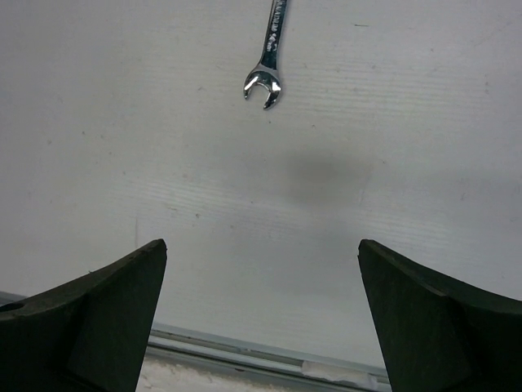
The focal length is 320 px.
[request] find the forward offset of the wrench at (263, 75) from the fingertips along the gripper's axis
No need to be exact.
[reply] 0.15 m.
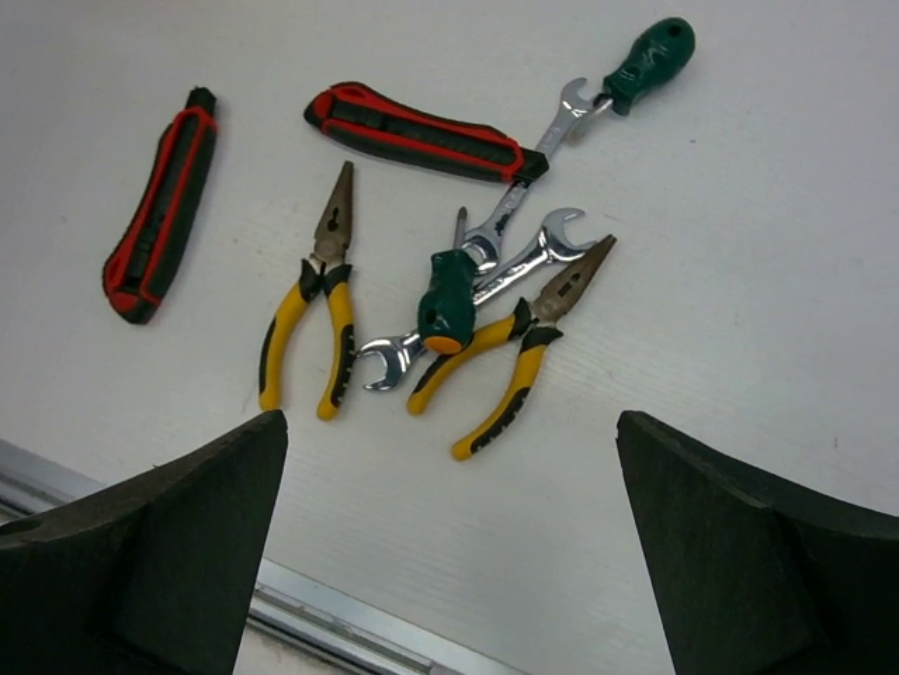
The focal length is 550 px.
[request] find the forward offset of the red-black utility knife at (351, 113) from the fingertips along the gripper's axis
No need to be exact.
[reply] 0.25 m.
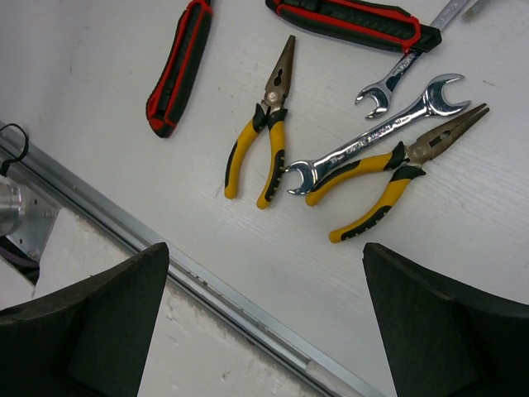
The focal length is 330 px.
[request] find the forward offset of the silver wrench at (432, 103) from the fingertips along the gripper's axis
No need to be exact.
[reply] 0.15 m.
